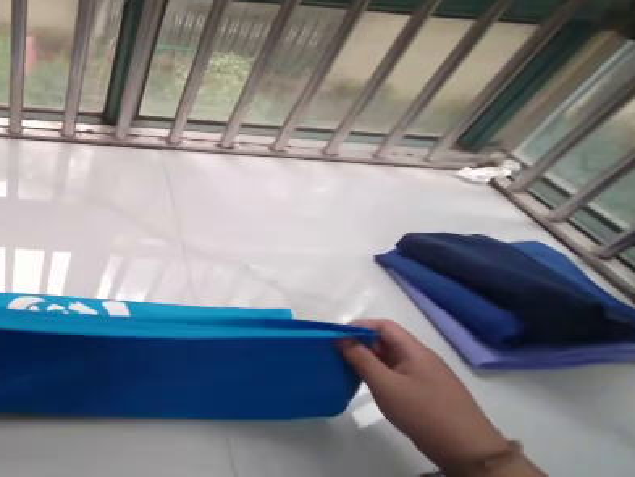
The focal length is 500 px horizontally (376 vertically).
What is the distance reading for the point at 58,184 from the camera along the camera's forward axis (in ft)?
3.15

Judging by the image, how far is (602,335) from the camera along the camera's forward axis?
862 mm

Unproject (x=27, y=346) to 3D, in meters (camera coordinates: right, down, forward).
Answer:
(-0.234, 0.132, 0.399)

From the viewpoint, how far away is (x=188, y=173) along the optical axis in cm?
96.6

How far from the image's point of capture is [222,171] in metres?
0.99

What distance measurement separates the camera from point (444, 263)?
0.80 metres

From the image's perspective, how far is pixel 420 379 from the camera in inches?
20.75

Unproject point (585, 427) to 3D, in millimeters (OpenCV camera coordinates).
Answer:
(247, 255, 773)

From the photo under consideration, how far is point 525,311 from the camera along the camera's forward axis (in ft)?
2.62

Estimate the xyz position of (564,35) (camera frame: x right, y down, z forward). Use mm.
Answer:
(375, -451, 1045)

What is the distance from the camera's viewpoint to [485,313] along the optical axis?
0.77 meters

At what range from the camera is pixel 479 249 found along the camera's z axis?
0.83 m
